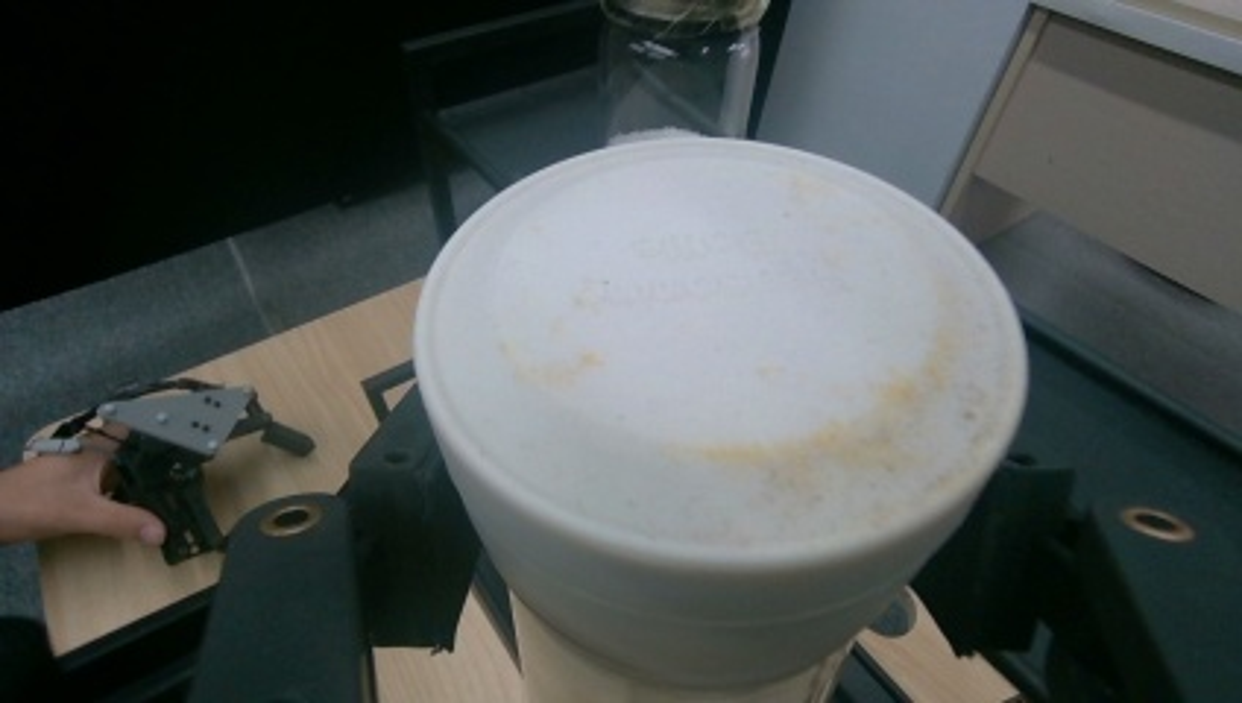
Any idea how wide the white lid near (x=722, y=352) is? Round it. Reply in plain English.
The real-world width of the white lid near (x=722, y=352) is close to 6 cm.

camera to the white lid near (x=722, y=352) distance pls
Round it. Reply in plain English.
Looking through the camera, the white lid near (x=722, y=352) is about 6 cm away.

